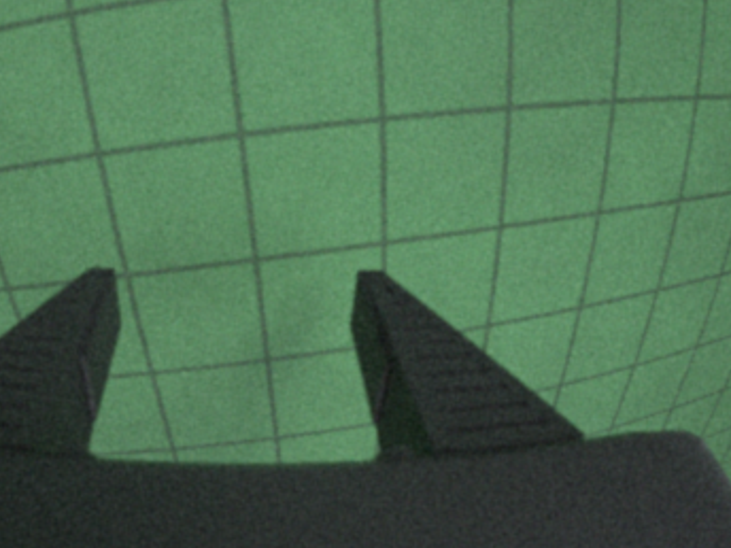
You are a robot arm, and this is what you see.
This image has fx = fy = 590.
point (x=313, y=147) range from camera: 112 mm
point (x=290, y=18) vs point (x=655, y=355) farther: Point (x=655, y=355)
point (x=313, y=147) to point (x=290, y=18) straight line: 25 mm
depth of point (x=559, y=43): 112 mm
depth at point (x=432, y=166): 120 mm
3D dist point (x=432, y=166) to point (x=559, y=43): 38 mm
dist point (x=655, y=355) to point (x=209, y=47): 156 mm
